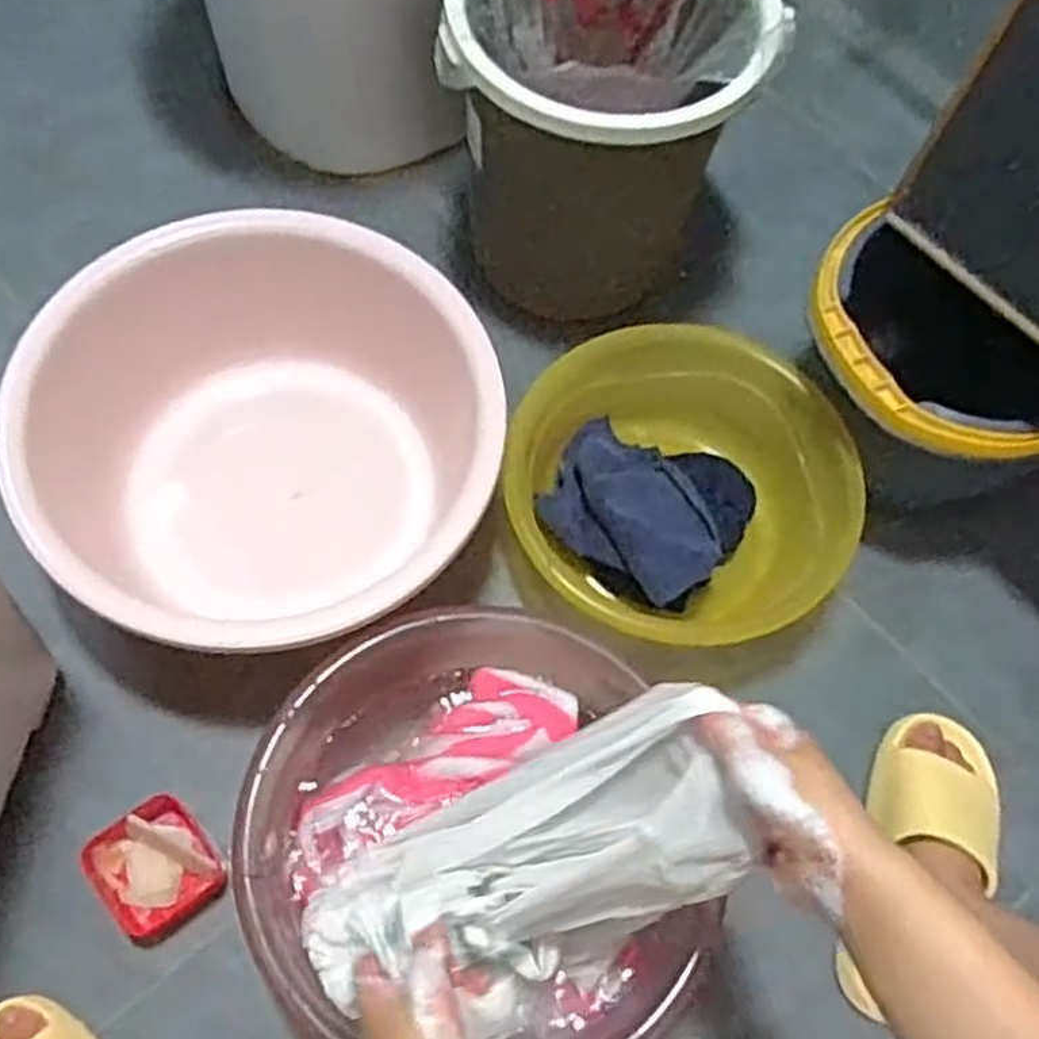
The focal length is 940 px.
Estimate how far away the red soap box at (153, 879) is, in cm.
74.7
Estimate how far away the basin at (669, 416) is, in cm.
83.2
